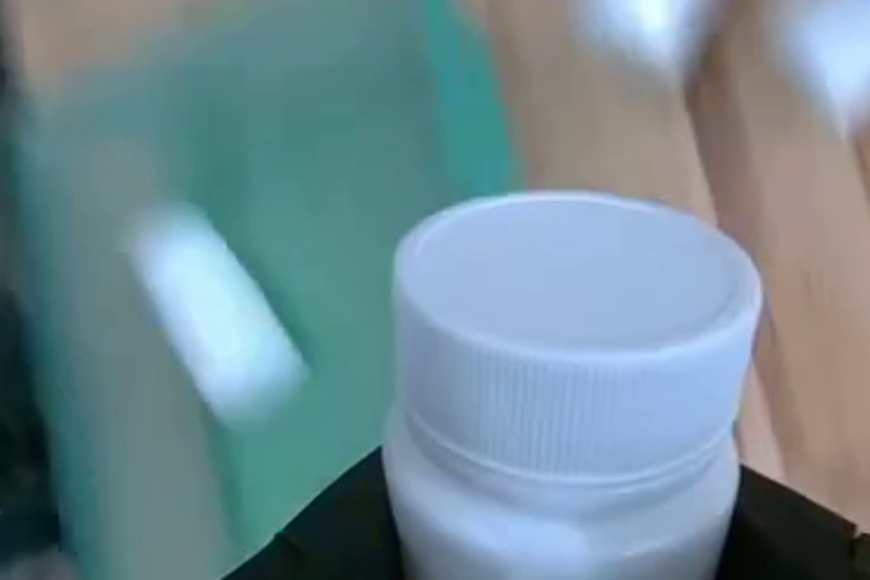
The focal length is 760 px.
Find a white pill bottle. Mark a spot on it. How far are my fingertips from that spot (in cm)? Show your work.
Where the fingertips would meet: at (557, 467), depth ≈ 10.9 cm
White pill bottle: at (576, 454), depth ≈ 6.8 cm
Ahead = object depth - fingertip depth = 6.8 - 10.9 = -4.1 cm
Right of the fingertips ≈ -0.2 cm
Down from the fingertips ≈ -0.8 cm
Total distance = sqrt(ahead^2 + right^2 + down^2) = sqrt((-4.1)^2 + (-0.2)^2 + (-0.8)^2) = 4.2 cm
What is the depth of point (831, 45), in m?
0.203
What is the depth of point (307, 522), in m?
0.078
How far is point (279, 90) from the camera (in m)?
0.324
